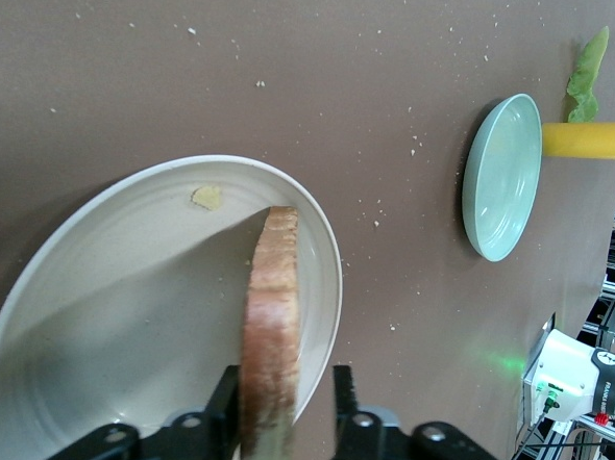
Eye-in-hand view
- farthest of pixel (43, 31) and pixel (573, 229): Pixel (573, 229)
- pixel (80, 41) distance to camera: 6.7 in
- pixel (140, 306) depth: 7.9 in
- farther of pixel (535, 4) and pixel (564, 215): Pixel (564, 215)
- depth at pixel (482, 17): 15.8 in
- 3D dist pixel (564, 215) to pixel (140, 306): 33.1 in
